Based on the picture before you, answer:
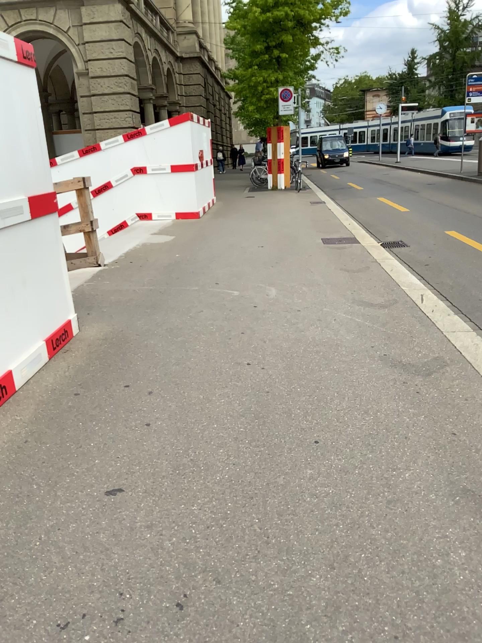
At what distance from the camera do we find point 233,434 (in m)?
2.72

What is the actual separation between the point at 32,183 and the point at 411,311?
10.4 feet

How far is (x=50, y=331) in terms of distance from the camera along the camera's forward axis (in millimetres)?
3844

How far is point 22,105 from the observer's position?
3.53 metres

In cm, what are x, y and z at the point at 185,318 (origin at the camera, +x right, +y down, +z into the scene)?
(-48, -1, 452)

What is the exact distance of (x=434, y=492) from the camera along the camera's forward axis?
2230 millimetres

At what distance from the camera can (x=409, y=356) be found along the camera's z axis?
3.63 meters

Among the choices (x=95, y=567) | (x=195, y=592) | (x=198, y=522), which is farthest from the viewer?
(x=198, y=522)

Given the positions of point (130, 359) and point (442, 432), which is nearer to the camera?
point (442, 432)

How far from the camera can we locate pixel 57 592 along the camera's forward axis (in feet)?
5.84

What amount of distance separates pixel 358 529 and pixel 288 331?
223cm

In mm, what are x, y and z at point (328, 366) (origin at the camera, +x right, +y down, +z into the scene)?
(571, 309, 3496)

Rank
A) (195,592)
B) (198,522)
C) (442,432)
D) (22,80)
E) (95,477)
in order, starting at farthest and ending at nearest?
(22,80) > (442,432) > (95,477) > (198,522) > (195,592)

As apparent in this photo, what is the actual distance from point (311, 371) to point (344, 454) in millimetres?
958

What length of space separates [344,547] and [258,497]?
0.43 metres

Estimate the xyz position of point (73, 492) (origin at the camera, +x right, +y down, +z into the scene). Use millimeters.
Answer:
(-731, 746, 2299)

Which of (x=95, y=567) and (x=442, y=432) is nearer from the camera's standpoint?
(x=95, y=567)

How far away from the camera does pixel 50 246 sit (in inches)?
152

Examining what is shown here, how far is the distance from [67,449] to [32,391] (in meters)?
0.79

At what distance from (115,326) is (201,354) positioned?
1.00 m

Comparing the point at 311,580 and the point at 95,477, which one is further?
the point at 95,477

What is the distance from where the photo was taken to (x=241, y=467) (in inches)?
96.2

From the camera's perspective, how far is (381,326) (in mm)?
4215
